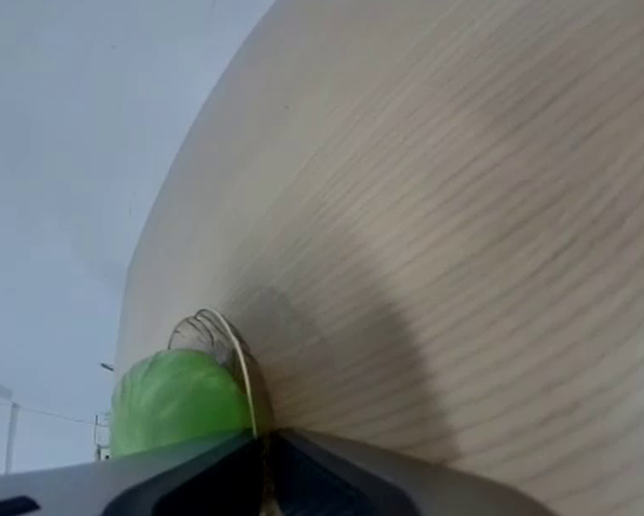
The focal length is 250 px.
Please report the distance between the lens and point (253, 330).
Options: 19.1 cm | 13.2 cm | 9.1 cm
13.2 cm
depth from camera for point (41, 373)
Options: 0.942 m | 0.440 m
0.942 m
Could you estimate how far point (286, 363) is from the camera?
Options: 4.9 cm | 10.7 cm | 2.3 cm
10.7 cm
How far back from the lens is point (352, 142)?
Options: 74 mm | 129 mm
129 mm
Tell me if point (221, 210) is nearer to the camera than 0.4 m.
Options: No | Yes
Yes
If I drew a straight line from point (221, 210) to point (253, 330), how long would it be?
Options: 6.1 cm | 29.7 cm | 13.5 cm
13.5 cm
